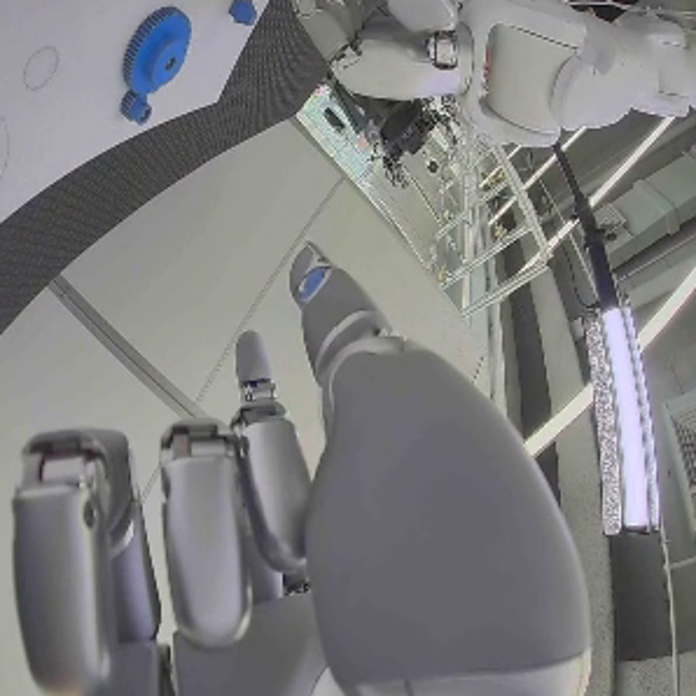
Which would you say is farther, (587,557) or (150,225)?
(587,557)

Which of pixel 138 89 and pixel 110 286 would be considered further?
pixel 110 286

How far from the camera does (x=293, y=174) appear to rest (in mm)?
1179

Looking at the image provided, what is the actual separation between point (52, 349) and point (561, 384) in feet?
9.748

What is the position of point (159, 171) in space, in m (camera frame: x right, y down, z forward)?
(-0.223, -0.178, 0.325)

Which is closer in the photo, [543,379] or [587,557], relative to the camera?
[587,557]

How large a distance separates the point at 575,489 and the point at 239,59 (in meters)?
2.415

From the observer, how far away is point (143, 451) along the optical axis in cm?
84.8

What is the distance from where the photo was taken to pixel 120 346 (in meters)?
0.825

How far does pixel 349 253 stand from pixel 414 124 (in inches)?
39.57

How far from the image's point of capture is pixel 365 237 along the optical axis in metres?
1.325

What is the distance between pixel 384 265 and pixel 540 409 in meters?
1.737

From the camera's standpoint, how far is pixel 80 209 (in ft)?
0.725

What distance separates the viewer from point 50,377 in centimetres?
70.1

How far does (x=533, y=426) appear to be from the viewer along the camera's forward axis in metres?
2.207

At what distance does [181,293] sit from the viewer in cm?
95.8

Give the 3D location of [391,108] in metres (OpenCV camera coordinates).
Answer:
(0.256, -1.125, 1.675)

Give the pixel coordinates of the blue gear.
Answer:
[157, 47]
